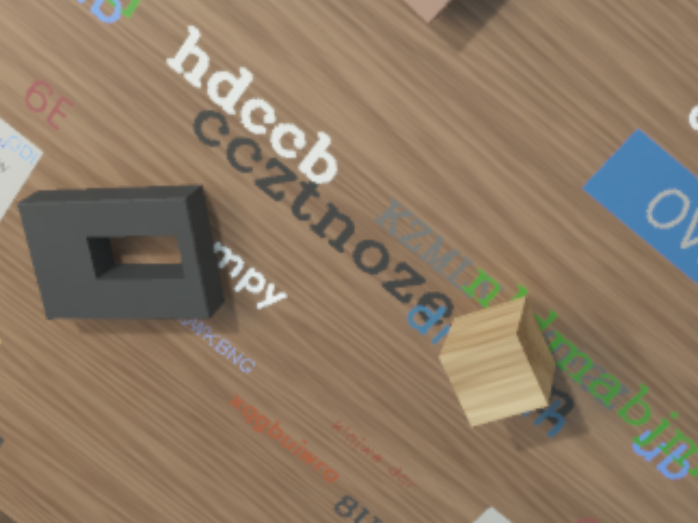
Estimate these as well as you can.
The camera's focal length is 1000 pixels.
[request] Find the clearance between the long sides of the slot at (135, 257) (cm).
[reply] 1.6
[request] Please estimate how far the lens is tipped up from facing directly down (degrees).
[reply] 29
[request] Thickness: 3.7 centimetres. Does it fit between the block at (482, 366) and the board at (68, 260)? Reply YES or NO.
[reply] YES
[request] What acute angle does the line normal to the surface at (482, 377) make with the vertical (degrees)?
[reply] 0
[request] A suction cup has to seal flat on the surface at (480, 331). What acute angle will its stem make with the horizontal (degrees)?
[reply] 0
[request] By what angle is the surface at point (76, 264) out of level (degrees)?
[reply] 0
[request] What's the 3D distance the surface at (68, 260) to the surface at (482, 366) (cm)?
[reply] 14.5
